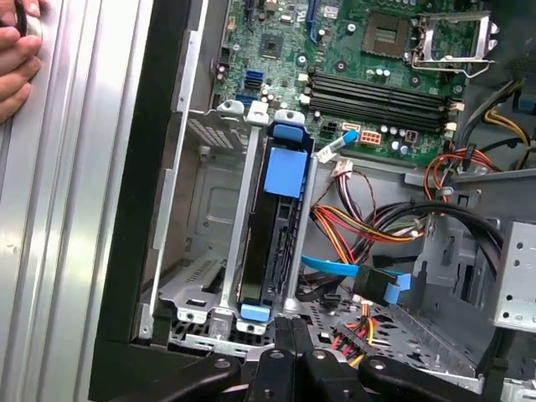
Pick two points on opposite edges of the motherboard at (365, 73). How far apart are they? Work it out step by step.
Real span ≈ 24.8 cm
Opposite edges: (220, 57), (464, 85)
Span in pixels = sqrt((464 - 220)^2 + (85 - 57)^2) = 246 px
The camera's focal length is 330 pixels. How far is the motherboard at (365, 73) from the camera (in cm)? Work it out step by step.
Depth = focal length * real span / span in pixels = 330 * 24.8 / 246 = 33.3 cm
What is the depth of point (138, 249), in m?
0.18
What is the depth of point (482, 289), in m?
0.32
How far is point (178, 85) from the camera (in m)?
0.18
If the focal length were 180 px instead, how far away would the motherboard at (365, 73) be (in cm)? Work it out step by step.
Depth = focal length * real span / span in pixels = 180 * 24.8 / 246 = 18.1 cm
